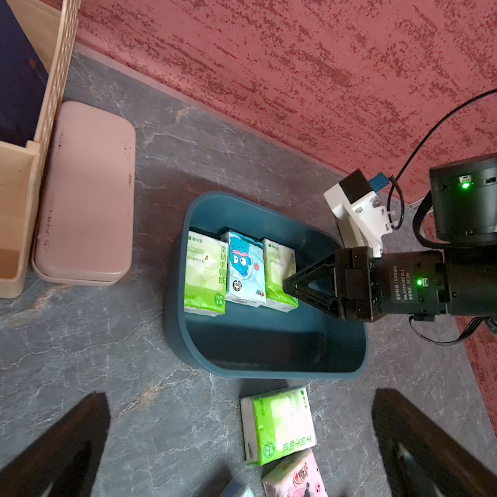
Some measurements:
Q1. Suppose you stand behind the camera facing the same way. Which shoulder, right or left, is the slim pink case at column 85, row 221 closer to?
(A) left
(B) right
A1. A

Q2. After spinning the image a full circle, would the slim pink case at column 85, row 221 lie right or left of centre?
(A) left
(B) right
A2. A

